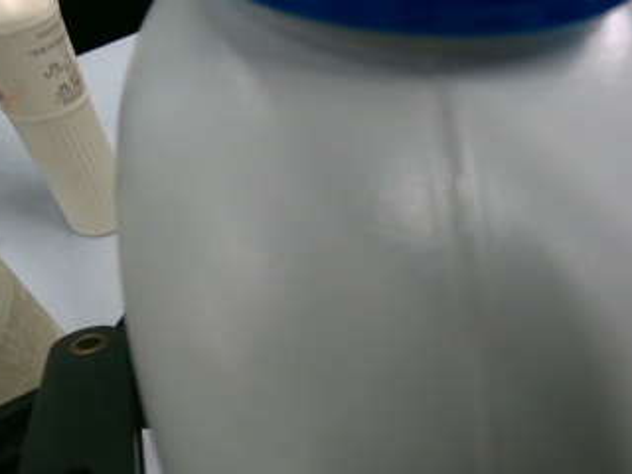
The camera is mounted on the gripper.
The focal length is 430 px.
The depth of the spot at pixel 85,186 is 29.6 cm.
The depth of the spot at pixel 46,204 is 35.3 cm.
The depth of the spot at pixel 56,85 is 23.8 cm.
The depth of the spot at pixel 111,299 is 30.0 cm.
